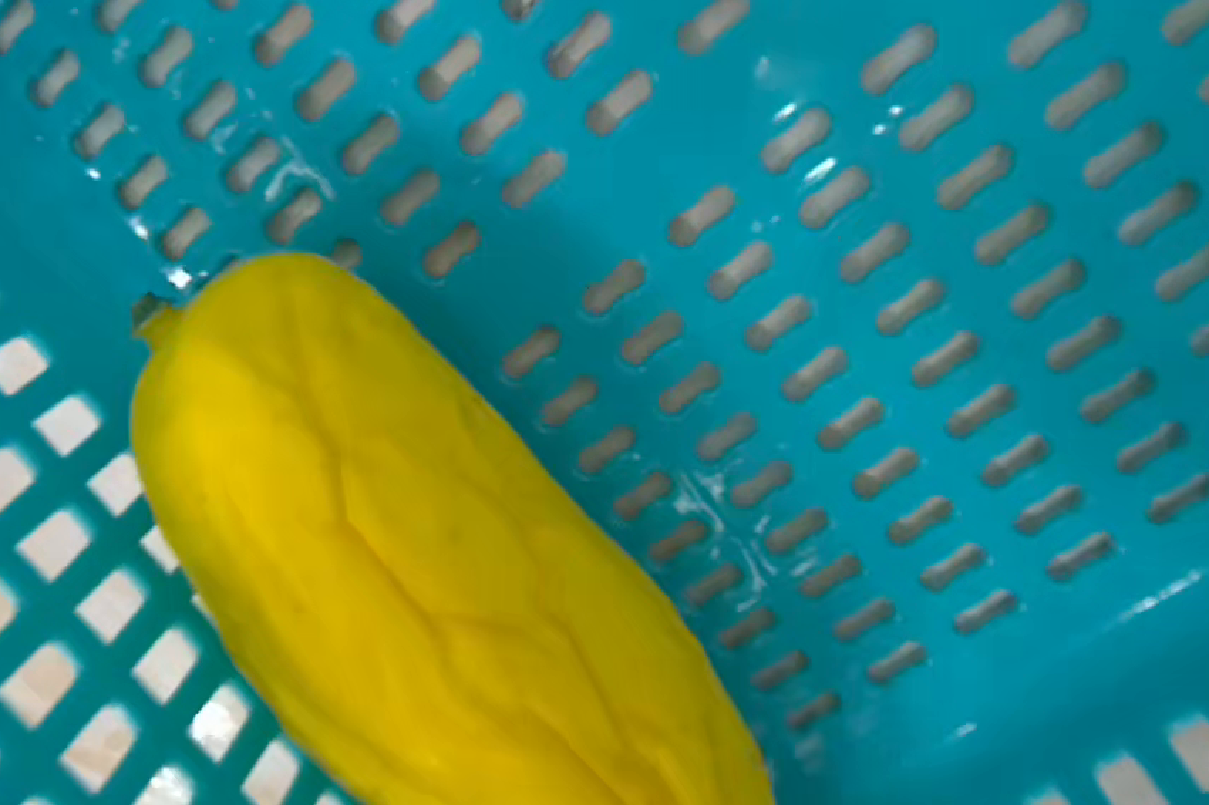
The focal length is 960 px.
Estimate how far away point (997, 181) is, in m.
0.123
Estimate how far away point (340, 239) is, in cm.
13.7
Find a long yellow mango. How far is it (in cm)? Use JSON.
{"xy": [455, 659], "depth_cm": 10.4}
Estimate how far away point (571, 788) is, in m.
0.105
